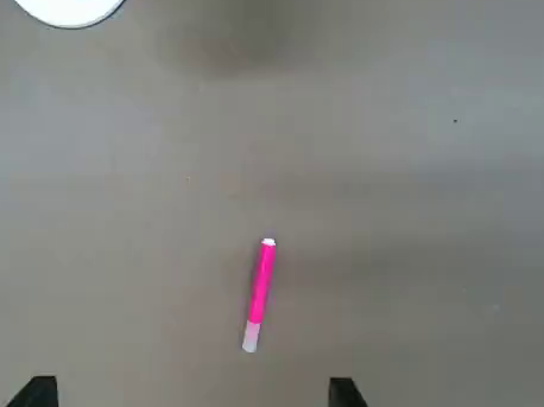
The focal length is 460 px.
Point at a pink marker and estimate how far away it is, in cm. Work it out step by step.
Pixel: (267, 252)
Opposite edges: (249, 352), (269, 239)
Span in the image = sqrt((269 - 249)**2 + (352 - 239)**2) = 115 px
Real span ~ 13.4 cm
Depth = focal length * real span / span in the image = 460 * 13.4 / 115 = 53.6 cm
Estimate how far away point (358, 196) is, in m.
0.512
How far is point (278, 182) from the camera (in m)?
0.508
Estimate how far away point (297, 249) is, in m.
0.521
